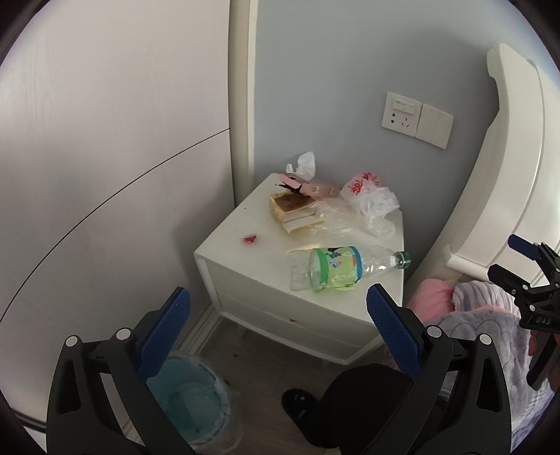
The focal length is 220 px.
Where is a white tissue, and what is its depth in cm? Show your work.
Pixel: (304, 162)
Edge pixels: (285, 166), (315, 166)
Span in pixels = 315 − 285 = 30 px
True span ≈ 7.7 cm
Depth = focal length × true span / span in pixels = 220 × 7.7 / 30 = 56.5 cm
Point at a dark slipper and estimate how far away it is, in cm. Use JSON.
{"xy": [300, 402], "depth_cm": 53.9}
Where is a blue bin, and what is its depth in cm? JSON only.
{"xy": [196, 402], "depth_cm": 39.7}
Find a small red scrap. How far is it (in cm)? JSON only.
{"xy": [250, 239], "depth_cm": 40.1}
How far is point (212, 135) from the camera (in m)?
0.473
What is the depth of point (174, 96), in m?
0.320
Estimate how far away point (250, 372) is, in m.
0.656
